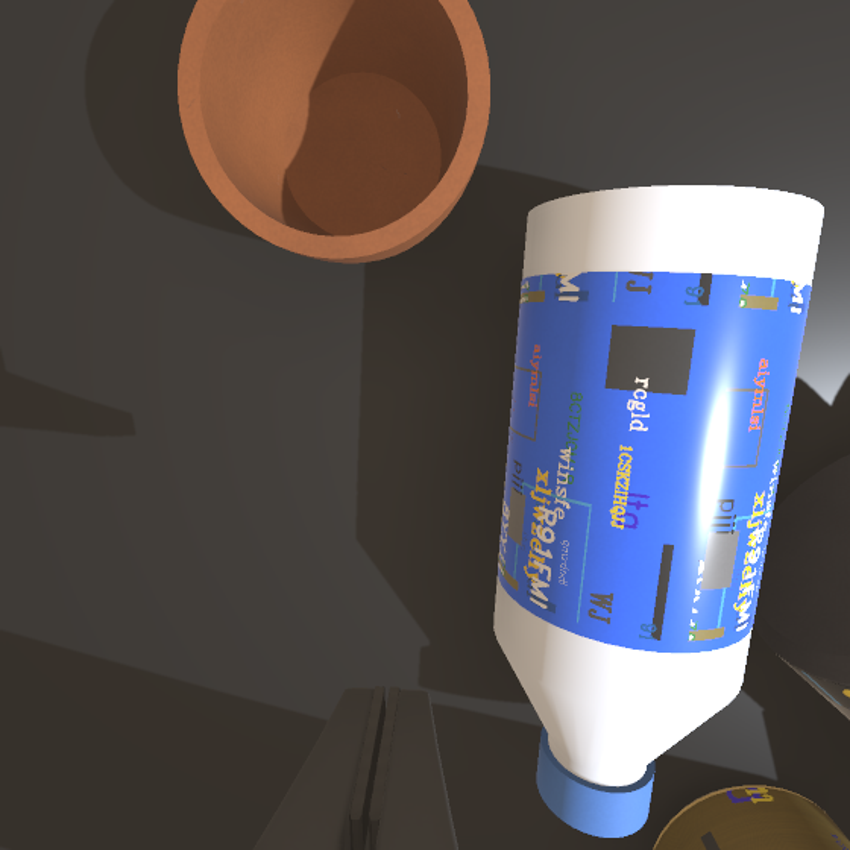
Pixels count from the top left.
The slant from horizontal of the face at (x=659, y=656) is 2°.
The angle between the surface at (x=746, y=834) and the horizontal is 90°.
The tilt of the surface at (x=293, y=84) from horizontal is 79°.
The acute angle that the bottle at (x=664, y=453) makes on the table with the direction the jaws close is 87°.
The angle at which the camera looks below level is 80°.
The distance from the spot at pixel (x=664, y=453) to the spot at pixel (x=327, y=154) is 4.7 inches.
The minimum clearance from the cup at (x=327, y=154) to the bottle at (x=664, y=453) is 0.6 inches.
